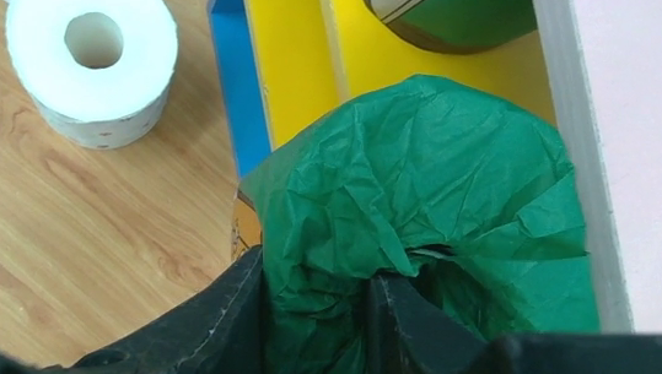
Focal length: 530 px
> Which is at a greater distance from the camera, pixel (x=278, y=180) or pixel (x=224, y=305)?
pixel (x=278, y=180)
> Does the gap between the lens and pixel (x=206, y=199) exceed 1000mm?
no
> If I'm looking through this camera, how far away is pixel (x=415, y=345), in millimeters?
79
> Is pixel (x=543, y=231) more than 80mm from where the picture was taken?
yes
> Give the 3D distance separating pixel (x=415, y=345) and pixel (x=222, y=287). (in millimeters)
49
> How far off is pixel (x=477, y=60) from whoever took this picture, in millimeters?
268
> Guess how far pixel (x=222, y=287) is from the lens. (in millimeters)
113
> How far does pixel (x=477, y=60) sit from pixel (x=224, y=305), in millimeters?
211
